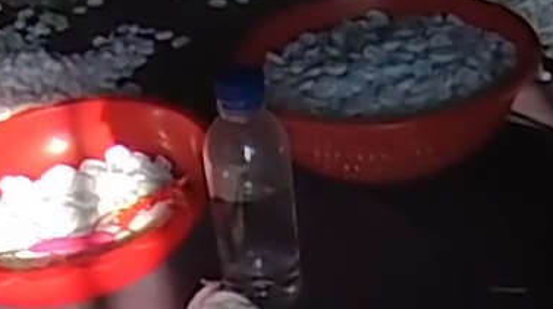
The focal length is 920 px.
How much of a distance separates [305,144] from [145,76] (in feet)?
1.137

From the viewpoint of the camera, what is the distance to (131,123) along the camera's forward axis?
31.24 inches

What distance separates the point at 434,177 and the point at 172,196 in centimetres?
21.4

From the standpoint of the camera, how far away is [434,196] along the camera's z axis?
0.742 meters

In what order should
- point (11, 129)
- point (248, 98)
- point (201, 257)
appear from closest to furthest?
point (248, 98) < point (201, 257) < point (11, 129)

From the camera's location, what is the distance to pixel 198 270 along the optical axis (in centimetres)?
68.9

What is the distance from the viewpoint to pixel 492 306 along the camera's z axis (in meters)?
0.628

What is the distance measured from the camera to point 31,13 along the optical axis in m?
1.194

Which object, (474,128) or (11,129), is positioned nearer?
(474,128)

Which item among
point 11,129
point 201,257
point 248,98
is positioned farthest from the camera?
point 11,129

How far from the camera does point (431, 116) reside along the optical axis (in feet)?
2.243

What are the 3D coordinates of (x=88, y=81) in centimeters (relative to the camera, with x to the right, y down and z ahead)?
(-20.1, -7.9, 98.3)

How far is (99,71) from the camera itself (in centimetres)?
101.0

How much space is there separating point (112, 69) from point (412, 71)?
15.89 inches

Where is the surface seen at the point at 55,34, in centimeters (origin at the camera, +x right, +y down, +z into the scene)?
(-27.7, -15.0, 114.3)

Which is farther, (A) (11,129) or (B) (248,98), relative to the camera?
(A) (11,129)

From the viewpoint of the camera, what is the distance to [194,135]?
0.765 metres

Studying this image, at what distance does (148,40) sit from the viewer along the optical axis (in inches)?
42.82

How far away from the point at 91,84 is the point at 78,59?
0.159 feet

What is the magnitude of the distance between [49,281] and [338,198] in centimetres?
24.3

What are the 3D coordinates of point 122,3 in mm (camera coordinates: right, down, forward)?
(-202, -198, 1198)

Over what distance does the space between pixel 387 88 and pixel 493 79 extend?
0.083 meters
